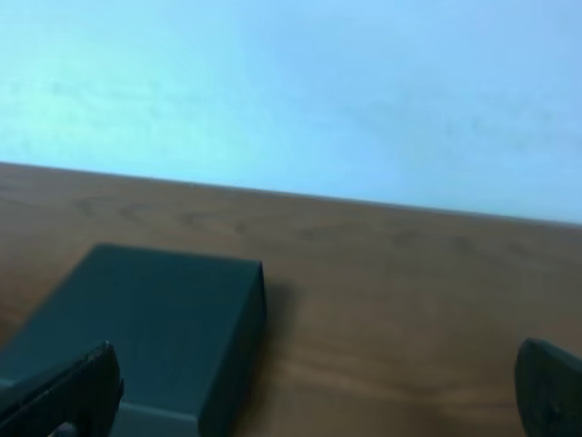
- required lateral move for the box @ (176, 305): left
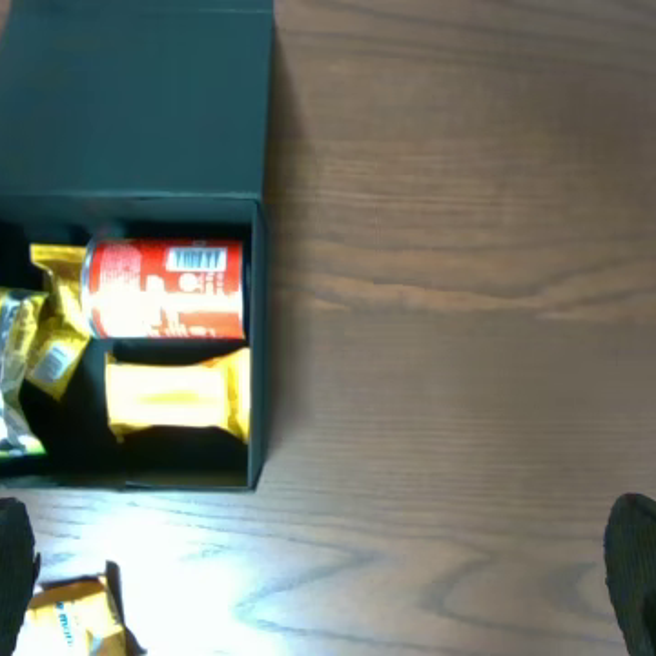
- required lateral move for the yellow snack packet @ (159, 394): left
